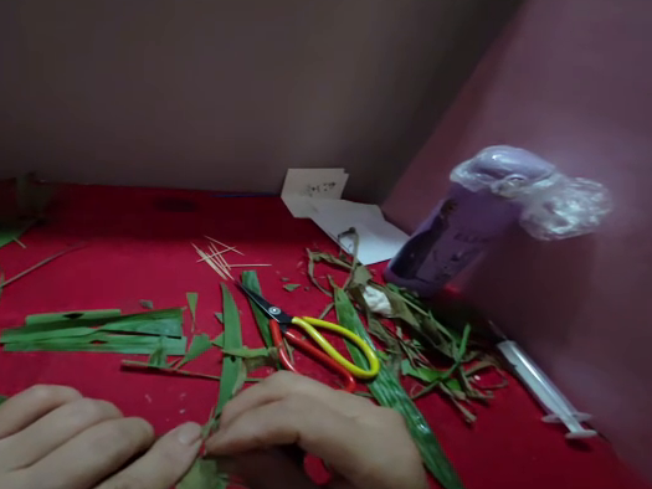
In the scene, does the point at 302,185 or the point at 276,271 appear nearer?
the point at 276,271

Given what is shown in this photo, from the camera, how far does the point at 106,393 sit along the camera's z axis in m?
0.27

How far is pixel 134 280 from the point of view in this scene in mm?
371

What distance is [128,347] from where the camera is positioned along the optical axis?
12.17 inches

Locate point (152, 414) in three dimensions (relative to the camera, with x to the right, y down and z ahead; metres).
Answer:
(-0.120, 0.159, 0.269)

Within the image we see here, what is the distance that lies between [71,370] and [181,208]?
309 mm

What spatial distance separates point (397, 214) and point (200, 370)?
1.431ft

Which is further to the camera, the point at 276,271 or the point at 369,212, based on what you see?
the point at 369,212

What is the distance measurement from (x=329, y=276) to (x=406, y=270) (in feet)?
0.28

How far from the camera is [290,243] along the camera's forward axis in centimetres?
50.6

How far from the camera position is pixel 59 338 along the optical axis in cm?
29.0

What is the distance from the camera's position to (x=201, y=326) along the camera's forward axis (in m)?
0.35

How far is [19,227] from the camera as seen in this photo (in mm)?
370

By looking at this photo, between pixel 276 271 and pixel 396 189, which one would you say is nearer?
pixel 276 271

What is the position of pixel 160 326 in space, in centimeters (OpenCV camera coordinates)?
(-14.6, 9.9, 33.6)

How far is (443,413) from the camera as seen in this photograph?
37.8cm

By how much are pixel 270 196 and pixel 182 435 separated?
495mm

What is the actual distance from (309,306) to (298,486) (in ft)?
0.85

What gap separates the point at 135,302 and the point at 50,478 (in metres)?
0.24

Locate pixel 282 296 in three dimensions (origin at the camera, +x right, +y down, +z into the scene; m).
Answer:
(-0.047, 0.074, 0.429)

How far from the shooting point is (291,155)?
24.09 inches
